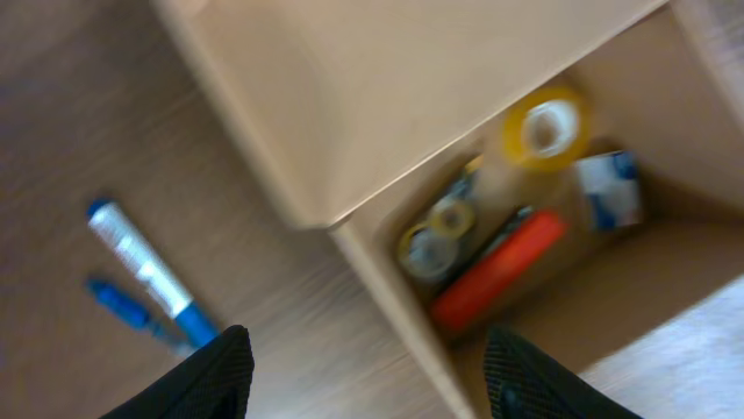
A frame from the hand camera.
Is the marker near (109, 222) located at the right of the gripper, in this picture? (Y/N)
N
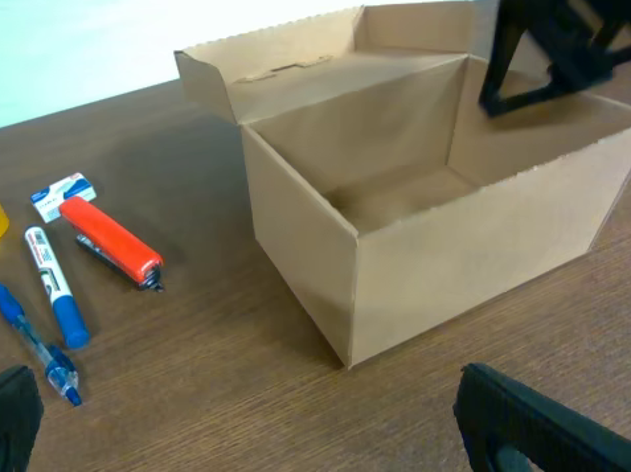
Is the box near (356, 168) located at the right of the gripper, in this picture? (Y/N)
Y
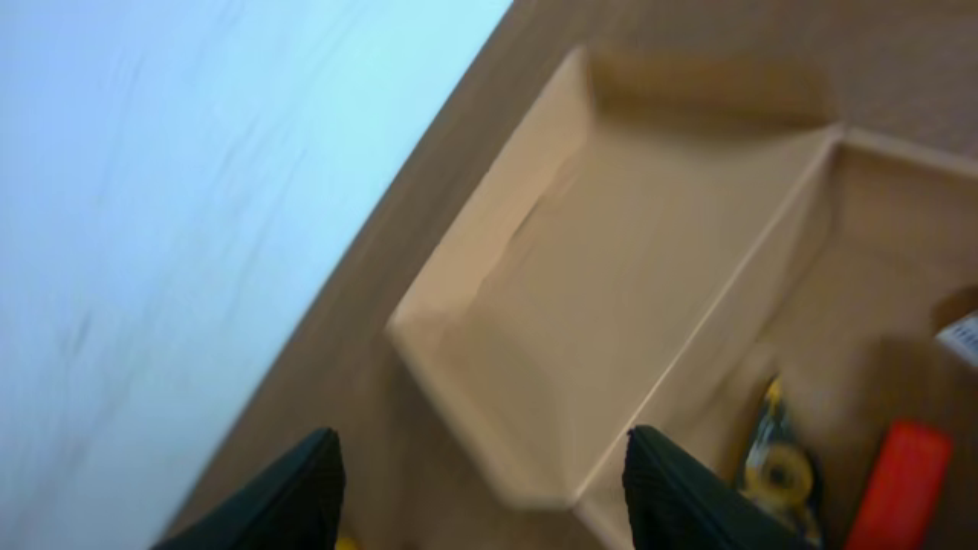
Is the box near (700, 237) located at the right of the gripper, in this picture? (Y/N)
Y
